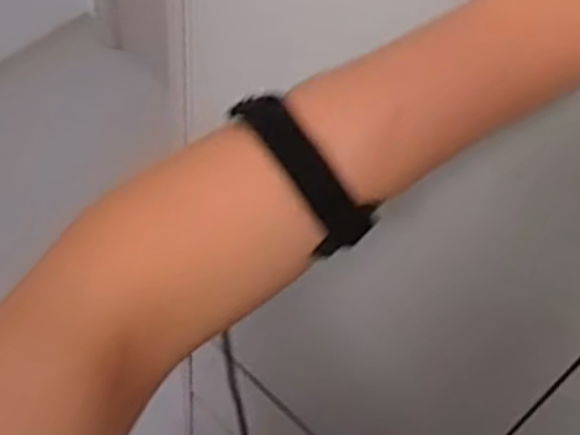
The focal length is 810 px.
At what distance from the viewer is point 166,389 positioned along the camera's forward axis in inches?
49.25

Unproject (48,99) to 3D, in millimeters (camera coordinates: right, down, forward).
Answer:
(-596, -290, 1935)

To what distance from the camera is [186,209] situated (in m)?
0.350

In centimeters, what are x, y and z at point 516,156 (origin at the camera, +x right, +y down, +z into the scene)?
(12.4, -3.5, 46.8)

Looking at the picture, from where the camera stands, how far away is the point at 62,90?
193.3 cm

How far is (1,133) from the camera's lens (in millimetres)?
1923

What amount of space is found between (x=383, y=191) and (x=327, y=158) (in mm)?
32

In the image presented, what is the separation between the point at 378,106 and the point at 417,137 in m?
0.021

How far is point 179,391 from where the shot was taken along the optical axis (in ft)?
4.137

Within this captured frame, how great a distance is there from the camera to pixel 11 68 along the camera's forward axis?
184.7cm

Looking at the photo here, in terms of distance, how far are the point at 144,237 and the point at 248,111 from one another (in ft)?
0.242

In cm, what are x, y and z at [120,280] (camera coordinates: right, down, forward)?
(-7.1, 2.6, 33.5)

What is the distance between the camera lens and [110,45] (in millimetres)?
1873

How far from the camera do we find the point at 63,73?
6.263ft

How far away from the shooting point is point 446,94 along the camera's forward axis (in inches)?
13.14
